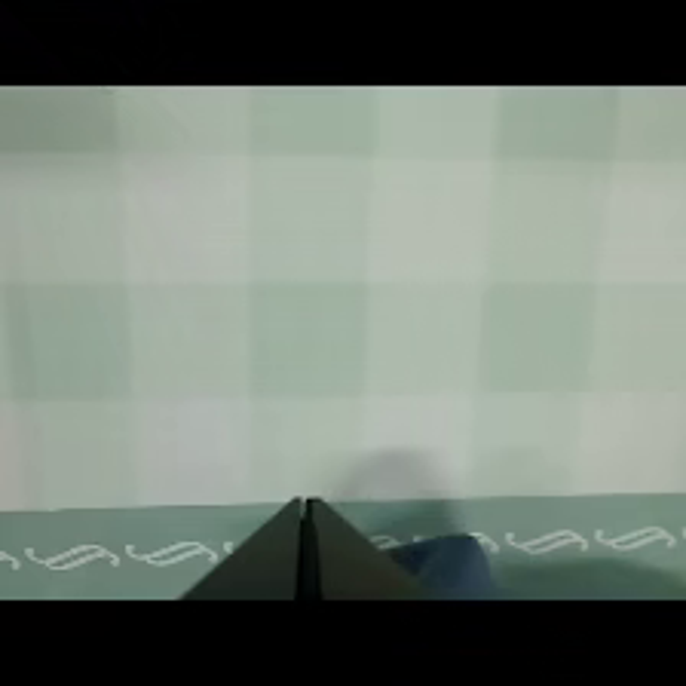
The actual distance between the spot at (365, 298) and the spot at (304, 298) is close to 22 mm.
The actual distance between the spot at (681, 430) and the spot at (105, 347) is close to 221 mm.
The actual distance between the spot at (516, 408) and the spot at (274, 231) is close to 113 mm.
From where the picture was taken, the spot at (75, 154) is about 225 mm away.
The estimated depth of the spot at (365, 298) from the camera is 249 mm.
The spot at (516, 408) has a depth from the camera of 266 mm.
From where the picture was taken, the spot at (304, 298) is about 247 mm away.
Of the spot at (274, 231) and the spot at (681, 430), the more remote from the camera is the spot at (681, 430).
